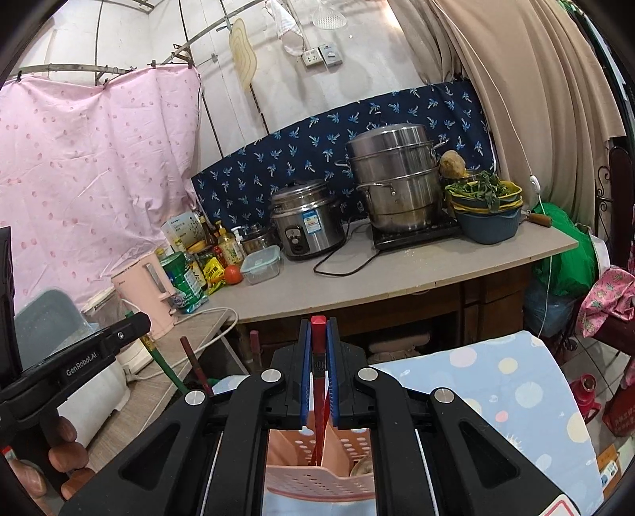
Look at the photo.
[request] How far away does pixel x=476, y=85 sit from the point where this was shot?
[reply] 0.63 metres
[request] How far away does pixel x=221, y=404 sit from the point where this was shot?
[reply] 0.07 metres
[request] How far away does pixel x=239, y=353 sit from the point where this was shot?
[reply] 0.79 metres
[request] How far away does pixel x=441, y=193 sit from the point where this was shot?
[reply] 0.69 metres
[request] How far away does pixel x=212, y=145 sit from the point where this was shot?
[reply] 1.13 metres
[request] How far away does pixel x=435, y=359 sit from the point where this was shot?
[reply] 0.37 metres
